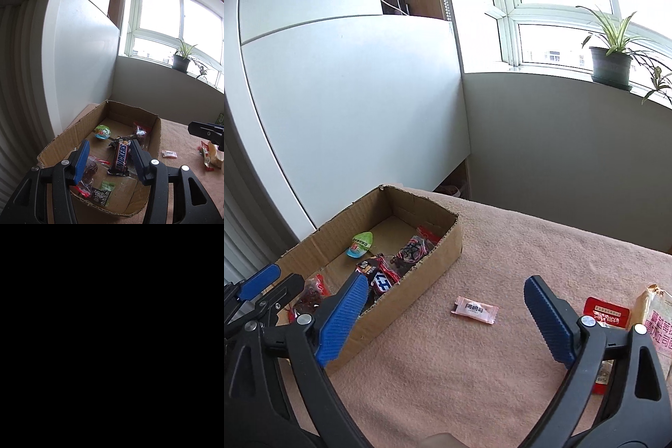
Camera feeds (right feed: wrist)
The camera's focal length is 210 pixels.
Question: How far away does point (592, 120) sit from the point where this was shot, in cm? Tell me briefly.
Answer: Estimated at 46.6 cm.

Question: Need depth of the red packet @ (607, 312) from the camera. In cm, please. Tell me briefly.
Answer: Depth: 16.2 cm.

Question: distance between point (615, 235) and the red packet @ (607, 312), in cm? Tell me briefly.
Answer: About 69.3 cm.

Question: How far back from the lens is the pink tablecloth @ (512, 241), in cm? Tell me briefly.
Answer: Close to 28.5 cm.

Question: Find the depth of point (615, 235). In cm, please. Tell me briefly.
Answer: About 64.4 cm.

